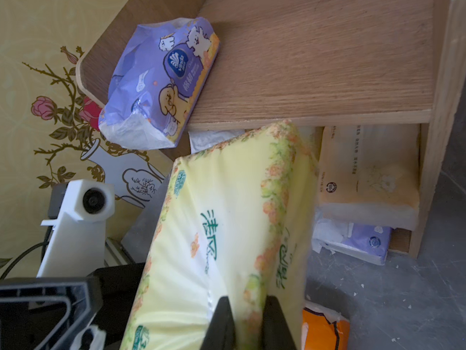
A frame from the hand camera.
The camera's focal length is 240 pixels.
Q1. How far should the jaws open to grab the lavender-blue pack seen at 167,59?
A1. About 8.5 cm.

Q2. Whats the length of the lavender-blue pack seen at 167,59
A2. About 15.1 cm.

